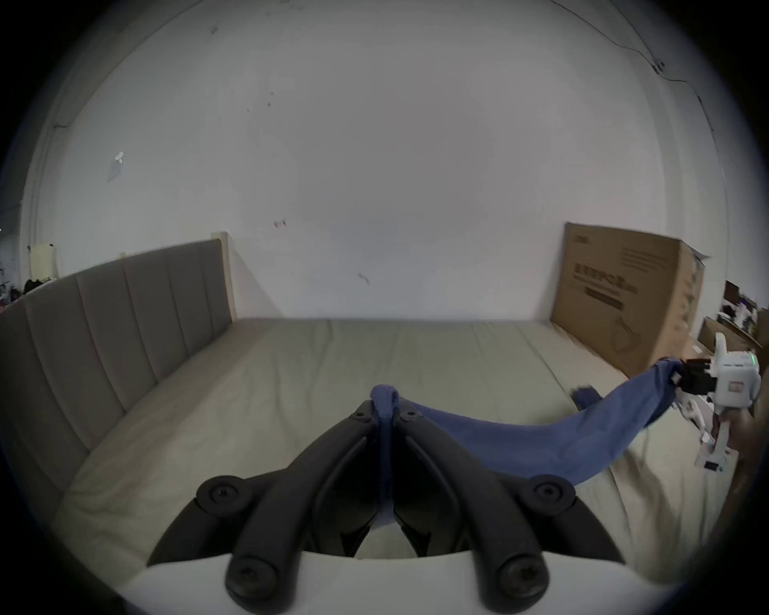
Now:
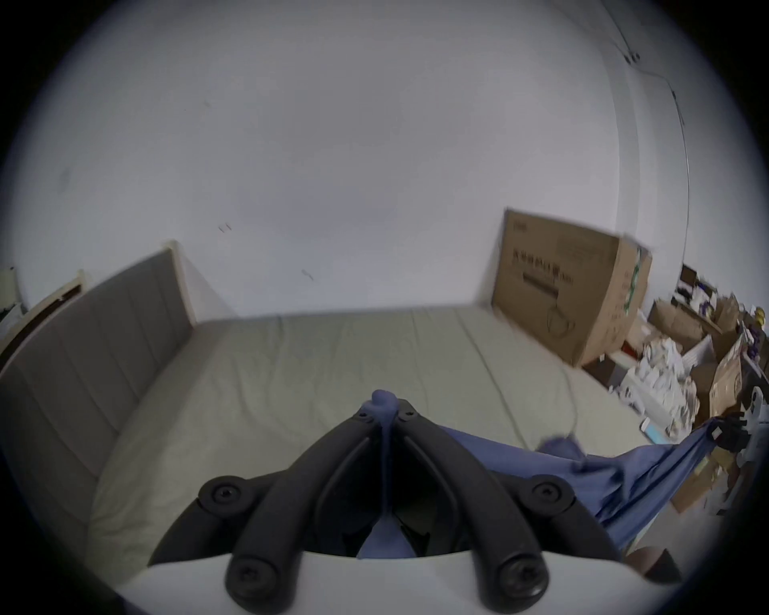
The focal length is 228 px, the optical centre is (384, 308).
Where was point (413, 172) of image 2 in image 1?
[474, 177]
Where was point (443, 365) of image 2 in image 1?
[510, 378]
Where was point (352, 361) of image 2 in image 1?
[410, 368]
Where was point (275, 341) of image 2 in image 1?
[322, 342]
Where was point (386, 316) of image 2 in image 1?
[444, 326]
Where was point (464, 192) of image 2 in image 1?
[523, 200]
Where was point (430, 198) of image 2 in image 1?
[491, 204]
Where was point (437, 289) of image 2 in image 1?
[496, 302]
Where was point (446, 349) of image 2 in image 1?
[512, 362]
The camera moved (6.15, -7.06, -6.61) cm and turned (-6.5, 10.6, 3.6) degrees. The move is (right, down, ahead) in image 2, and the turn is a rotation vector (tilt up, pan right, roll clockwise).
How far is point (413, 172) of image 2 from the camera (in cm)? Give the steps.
In image 1: (474, 177)
Lens distortion: too large to triangulate
Estimated depth ≈ 81.2 cm
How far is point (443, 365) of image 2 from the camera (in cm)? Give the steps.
In image 1: (510, 378)
Lens distortion: too large to triangulate
Estimated depth ≈ 67.5 cm
